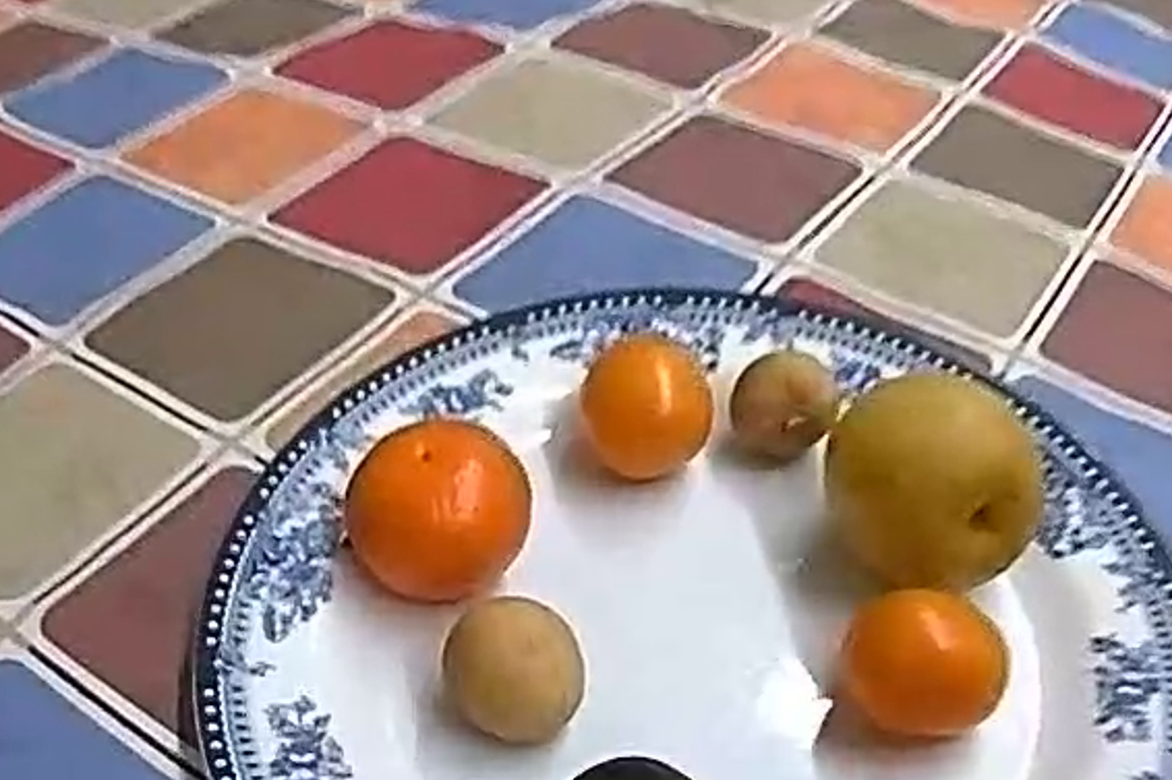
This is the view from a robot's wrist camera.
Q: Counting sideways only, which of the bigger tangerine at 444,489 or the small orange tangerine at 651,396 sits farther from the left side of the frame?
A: the small orange tangerine
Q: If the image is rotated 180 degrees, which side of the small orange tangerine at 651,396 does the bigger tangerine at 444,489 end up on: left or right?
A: right
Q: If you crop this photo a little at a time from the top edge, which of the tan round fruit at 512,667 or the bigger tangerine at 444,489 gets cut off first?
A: the bigger tangerine
